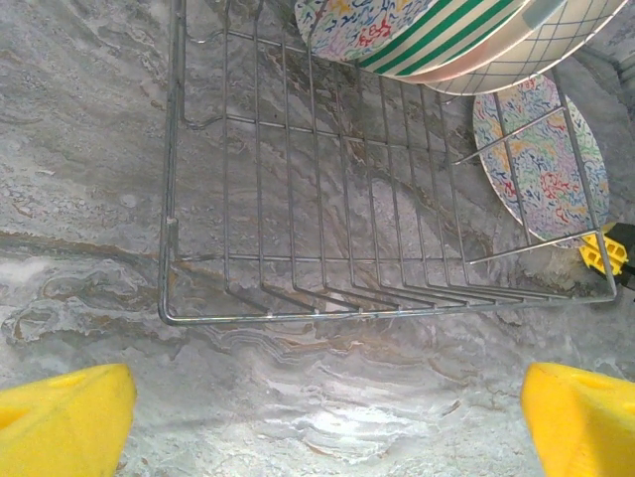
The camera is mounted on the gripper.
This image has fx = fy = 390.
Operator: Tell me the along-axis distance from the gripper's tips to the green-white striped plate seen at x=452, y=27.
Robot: 27.4 centimeters
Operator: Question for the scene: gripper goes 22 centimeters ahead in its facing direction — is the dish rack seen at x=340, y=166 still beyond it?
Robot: yep
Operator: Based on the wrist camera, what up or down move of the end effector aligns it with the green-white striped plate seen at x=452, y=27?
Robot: up: 9.1 centimeters
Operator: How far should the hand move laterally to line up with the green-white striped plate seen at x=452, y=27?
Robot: right: 9.7 centimeters
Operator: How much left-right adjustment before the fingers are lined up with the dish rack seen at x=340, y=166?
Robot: right: 1.3 centimeters
